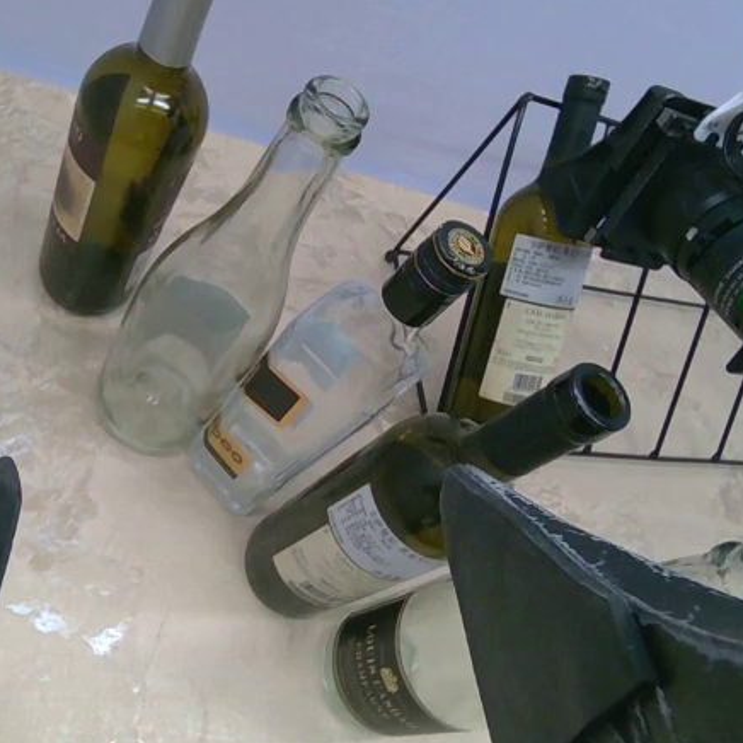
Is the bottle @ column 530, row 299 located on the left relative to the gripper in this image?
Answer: No
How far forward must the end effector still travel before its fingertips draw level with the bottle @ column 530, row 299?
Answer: 30.6 centimeters
